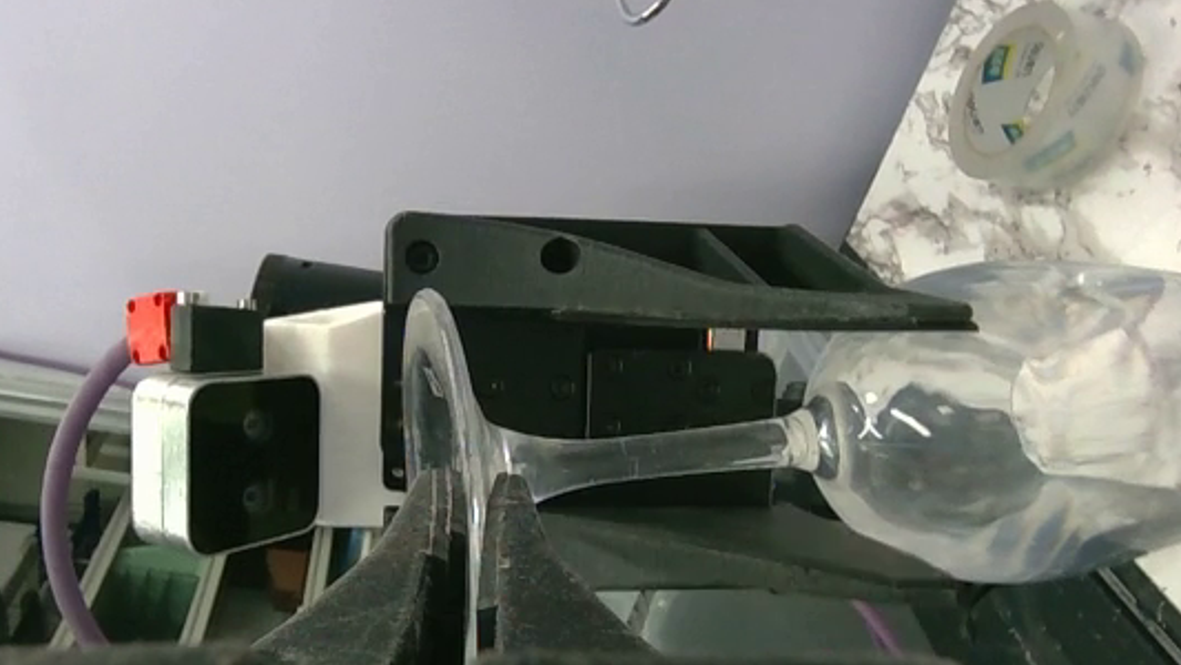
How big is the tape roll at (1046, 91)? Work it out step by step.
True size ~ 11.0 cm
Opposite edges: (961, 75), (1123, 121)
Apparent size = sqrt((1123 - 961)**2 + (121 - 75)**2) = 168 px
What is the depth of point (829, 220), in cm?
82.4
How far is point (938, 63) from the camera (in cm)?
69.1
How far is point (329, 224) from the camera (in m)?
0.801
